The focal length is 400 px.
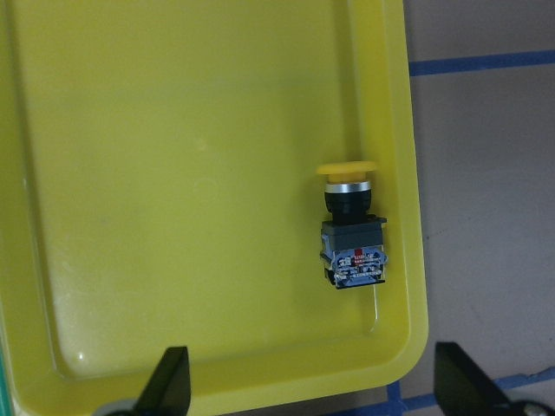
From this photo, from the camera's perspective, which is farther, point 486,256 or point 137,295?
point 486,256

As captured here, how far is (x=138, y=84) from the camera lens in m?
0.252

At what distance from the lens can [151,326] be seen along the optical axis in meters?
0.262

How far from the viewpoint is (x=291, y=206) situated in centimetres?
27.0

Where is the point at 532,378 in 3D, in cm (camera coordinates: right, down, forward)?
(19.2, 12.9, 30.3)

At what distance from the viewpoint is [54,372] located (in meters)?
0.252

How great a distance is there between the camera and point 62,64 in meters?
0.246

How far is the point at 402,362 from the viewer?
25.8 centimetres

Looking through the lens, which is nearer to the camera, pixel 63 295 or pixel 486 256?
pixel 63 295

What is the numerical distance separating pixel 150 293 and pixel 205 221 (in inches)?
2.30

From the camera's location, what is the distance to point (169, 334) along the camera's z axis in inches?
10.38

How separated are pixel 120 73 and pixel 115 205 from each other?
83 mm

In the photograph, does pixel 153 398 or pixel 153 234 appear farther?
pixel 153 234

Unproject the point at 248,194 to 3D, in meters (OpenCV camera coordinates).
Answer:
(-0.020, -0.009, 0.265)

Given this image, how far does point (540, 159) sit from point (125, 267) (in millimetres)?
300

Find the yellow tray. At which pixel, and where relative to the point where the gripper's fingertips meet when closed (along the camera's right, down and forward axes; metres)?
(174,173), offset (-0.079, -0.080, 0.098)

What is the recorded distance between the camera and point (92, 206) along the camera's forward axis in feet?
0.829

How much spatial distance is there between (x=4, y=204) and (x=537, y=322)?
369 mm
